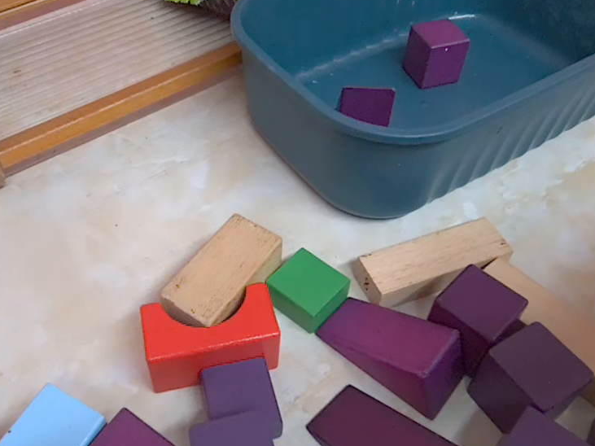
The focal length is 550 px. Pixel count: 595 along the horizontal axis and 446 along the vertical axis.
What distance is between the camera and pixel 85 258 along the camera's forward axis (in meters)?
0.28

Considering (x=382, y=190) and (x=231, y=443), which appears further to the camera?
(x=382, y=190)

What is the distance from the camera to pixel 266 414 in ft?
0.67

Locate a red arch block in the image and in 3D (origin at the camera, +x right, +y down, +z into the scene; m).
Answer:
(211,339), at (-0.037, 0.047, 0.224)

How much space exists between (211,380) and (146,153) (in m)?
0.17

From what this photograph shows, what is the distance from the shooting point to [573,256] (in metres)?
0.31

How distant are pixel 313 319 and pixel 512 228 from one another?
133 millimetres

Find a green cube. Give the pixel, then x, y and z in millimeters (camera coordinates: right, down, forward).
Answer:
[306, 289], at (3, 31, 261)

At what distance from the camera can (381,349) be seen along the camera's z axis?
0.24 m

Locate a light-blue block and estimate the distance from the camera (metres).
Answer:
(50, 441), 0.186 metres

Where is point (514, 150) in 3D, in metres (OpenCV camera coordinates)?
(0.121, -0.036, 0.336)

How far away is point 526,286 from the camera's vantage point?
10.72 inches

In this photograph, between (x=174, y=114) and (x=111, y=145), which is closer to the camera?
(x=111, y=145)

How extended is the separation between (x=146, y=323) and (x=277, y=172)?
0.463 feet

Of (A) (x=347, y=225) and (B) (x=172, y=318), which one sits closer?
(B) (x=172, y=318)

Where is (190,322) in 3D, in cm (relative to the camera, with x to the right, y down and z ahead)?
(-4.8, 4.2, 23.4)

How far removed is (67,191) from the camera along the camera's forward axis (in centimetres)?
31.7

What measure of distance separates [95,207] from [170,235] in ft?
0.17

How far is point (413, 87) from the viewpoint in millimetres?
398

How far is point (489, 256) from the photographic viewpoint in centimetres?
28.4
